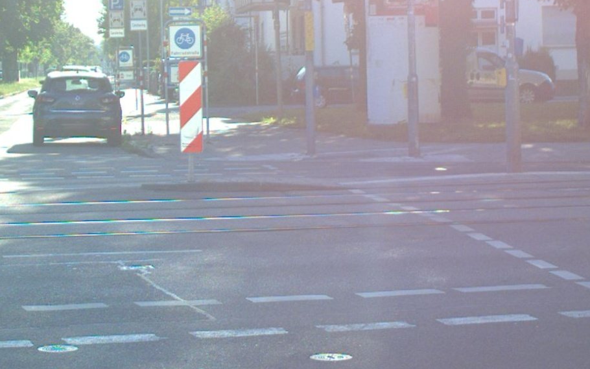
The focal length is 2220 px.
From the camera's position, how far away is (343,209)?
2045 cm

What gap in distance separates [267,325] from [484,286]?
7.52 ft

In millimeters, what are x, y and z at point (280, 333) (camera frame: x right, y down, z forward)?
(-80, 802, 12113)

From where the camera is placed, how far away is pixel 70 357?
11523mm

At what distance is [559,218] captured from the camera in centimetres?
1895

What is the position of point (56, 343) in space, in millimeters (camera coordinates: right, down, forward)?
(-1279, 845, 11877)

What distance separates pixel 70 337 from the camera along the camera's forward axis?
479 inches

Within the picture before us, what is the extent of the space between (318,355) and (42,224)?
8451 millimetres

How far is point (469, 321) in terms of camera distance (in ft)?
41.1

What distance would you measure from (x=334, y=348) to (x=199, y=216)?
8.42m

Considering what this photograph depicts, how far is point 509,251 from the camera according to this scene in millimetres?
16333

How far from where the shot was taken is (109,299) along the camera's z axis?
13.7 m

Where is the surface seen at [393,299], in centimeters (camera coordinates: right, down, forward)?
(61, 70, 1373)

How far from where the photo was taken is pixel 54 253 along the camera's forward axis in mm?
16541

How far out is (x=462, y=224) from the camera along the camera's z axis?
60.8ft

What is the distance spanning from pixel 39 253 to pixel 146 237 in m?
1.47

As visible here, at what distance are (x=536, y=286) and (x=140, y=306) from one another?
257 centimetres
